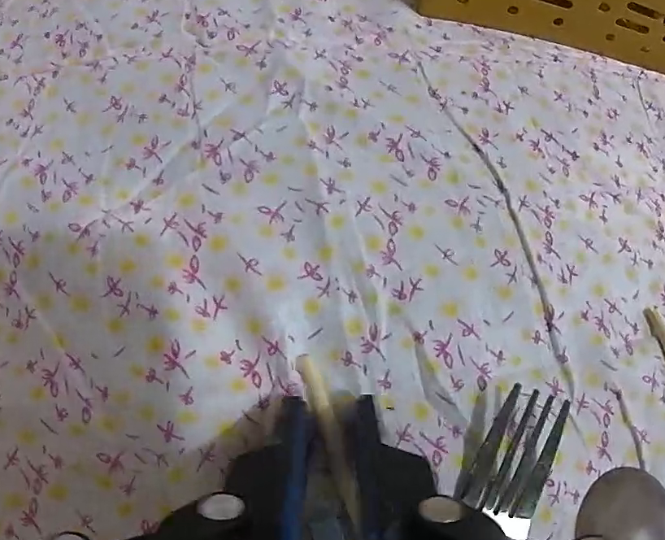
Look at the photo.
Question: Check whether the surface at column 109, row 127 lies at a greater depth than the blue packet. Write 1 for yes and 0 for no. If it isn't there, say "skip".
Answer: skip

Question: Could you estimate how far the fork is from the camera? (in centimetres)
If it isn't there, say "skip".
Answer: 12.6

